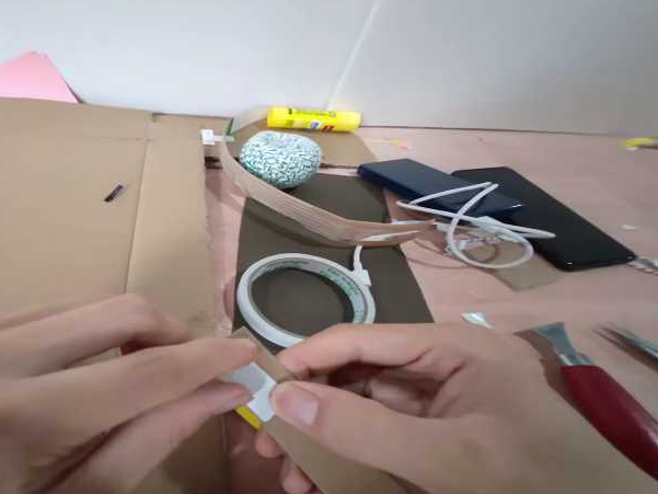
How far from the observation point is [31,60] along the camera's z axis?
0.289m

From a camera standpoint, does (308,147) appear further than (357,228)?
Yes

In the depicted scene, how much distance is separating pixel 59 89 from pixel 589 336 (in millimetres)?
576

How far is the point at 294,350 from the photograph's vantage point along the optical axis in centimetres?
14.1

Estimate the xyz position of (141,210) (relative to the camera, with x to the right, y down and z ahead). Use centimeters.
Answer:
(-15.2, -4.1, 25.6)

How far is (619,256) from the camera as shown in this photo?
1.374ft

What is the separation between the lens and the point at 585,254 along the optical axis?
404 millimetres

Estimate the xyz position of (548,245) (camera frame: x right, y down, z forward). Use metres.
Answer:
(0.183, -0.003, 0.394)

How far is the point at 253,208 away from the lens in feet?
1.038

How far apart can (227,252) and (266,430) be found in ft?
0.564

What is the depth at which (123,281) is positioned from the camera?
0.676 feet

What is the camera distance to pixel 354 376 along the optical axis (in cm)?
16.2

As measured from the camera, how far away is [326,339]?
0.144m

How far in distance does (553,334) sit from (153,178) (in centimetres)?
34.3

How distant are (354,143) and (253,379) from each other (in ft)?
1.372

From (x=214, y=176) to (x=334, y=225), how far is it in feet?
0.474

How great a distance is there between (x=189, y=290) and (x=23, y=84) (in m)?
0.380

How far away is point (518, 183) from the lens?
46.1 cm

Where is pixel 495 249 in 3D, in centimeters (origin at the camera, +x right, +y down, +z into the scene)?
(13.6, 0.2, 37.2)

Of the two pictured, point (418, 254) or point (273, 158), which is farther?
point (418, 254)
